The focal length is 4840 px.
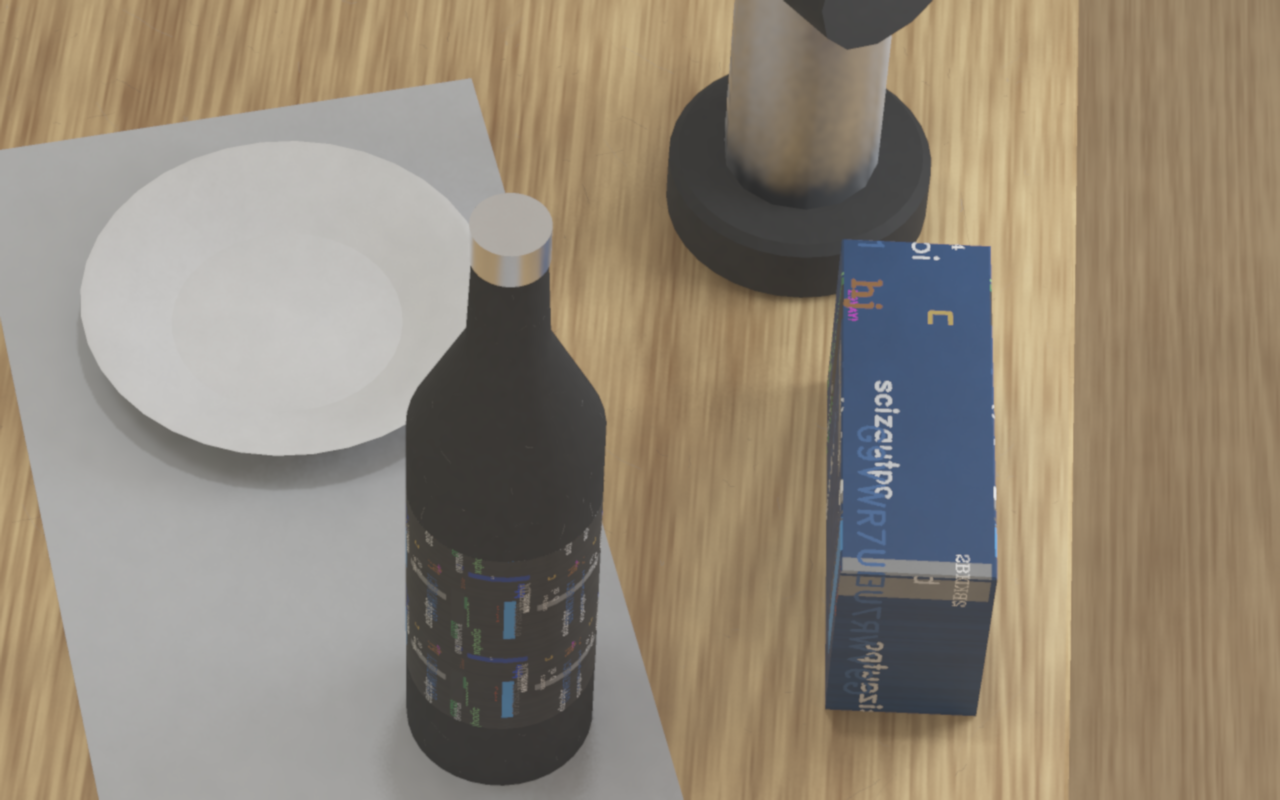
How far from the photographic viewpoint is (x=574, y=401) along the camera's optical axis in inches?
70.77

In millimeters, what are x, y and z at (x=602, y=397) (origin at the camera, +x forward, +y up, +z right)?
(2073, 1, -16)

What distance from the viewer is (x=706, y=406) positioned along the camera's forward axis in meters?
2.072

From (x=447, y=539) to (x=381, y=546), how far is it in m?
0.194

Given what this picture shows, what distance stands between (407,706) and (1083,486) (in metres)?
0.961

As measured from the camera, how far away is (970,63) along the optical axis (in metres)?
2.203

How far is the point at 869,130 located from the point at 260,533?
314mm

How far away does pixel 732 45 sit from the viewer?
6.780 feet

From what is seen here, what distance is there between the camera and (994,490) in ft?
6.327

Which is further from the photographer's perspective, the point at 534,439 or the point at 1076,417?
the point at 1076,417

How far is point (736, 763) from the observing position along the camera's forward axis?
1.956 meters

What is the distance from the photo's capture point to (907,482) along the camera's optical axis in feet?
6.330

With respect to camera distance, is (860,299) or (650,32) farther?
(650,32)

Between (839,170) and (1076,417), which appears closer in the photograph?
(839,170)

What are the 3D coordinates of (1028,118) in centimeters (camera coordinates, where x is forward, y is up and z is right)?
(218.3, 12.7, 17.5)

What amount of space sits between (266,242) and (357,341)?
69mm

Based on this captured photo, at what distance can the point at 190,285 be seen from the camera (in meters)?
2.097

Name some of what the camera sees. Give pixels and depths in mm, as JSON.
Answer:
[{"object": "box", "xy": [910, 479], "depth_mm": 1930}, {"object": "plate", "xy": [277, 296], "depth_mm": 2095}]
